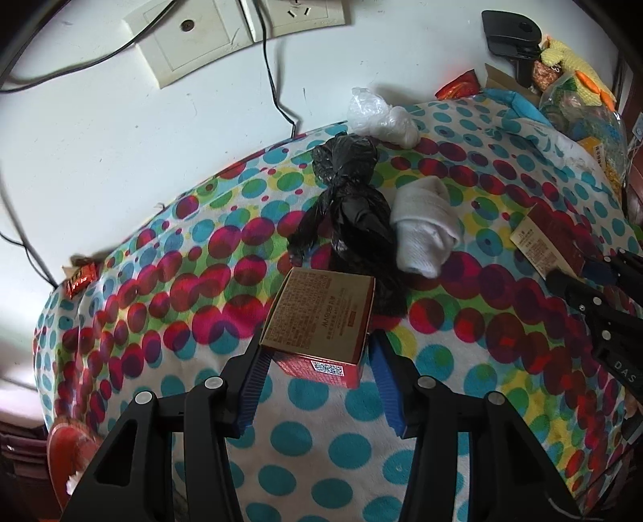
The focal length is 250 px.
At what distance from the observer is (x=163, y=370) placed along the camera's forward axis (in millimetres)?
151

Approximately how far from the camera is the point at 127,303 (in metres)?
0.18

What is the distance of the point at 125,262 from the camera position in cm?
20.8

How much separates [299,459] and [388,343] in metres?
0.09

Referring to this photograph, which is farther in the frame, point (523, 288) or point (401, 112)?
point (401, 112)

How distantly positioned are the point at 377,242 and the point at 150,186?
228mm

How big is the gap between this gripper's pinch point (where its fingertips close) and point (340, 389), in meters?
0.04

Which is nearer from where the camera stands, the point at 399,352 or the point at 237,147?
the point at 399,352

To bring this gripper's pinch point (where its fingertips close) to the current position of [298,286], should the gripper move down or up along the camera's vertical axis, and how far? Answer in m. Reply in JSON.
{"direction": "up", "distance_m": 0.029}

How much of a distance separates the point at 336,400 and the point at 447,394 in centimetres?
8.1

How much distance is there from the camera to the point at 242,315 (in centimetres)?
16.2

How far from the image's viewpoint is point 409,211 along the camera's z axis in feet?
0.41

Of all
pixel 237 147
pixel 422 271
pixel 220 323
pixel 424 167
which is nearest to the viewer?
pixel 422 271

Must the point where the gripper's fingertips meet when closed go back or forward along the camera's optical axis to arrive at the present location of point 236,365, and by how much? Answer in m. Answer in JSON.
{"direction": "back", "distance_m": 0.046}

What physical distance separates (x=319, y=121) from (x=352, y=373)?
0.807ft

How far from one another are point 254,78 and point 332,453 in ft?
0.95

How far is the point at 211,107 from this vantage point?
169 mm

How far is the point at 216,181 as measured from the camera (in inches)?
8.67

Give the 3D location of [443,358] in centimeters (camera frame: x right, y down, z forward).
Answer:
(7.4, 5.2, 13.0)

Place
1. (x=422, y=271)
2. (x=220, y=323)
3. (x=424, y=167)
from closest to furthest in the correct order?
(x=422, y=271) → (x=220, y=323) → (x=424, y=167)

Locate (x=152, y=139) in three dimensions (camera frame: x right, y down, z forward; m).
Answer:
(-0.153, -0.121, 0.162)

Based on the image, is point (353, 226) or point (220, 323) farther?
point (220, 323)

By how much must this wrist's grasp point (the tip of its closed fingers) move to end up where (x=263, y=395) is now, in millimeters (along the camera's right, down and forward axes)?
(-35, 42, 7)

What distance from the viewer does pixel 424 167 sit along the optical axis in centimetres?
19.3

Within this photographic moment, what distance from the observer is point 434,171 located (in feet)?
0.62

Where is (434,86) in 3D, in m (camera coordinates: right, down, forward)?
(0.150, -0.245, 0.231)

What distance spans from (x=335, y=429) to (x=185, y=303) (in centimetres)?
14.2
